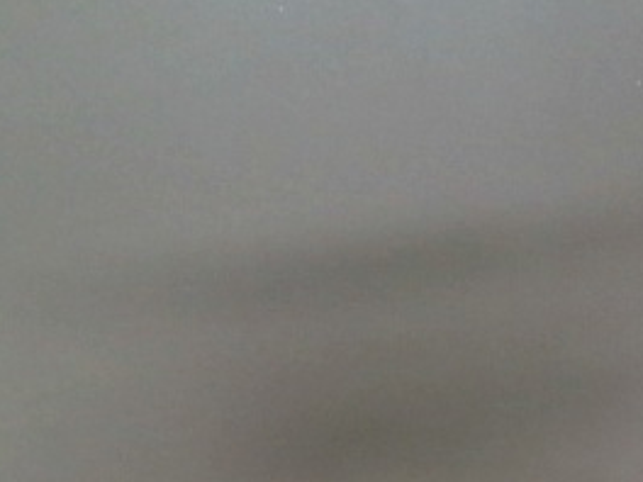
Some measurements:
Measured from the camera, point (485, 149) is 529 mm away.
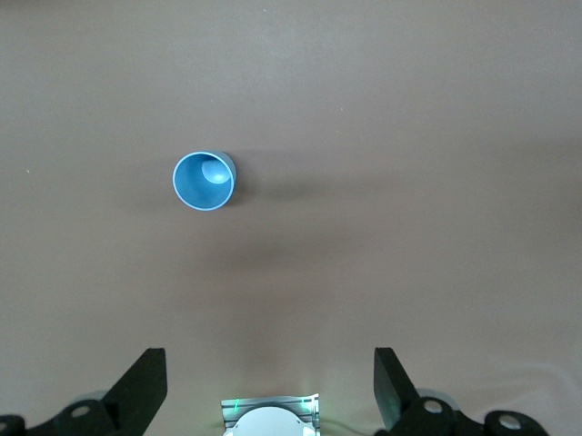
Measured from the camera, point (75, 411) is 103 mm away.
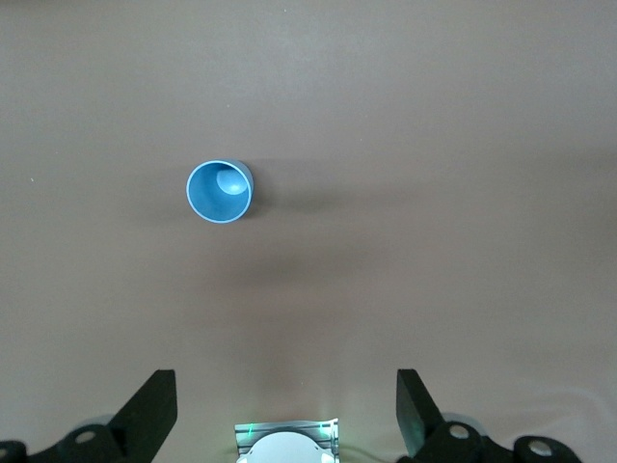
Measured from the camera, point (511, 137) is 554 mm away.
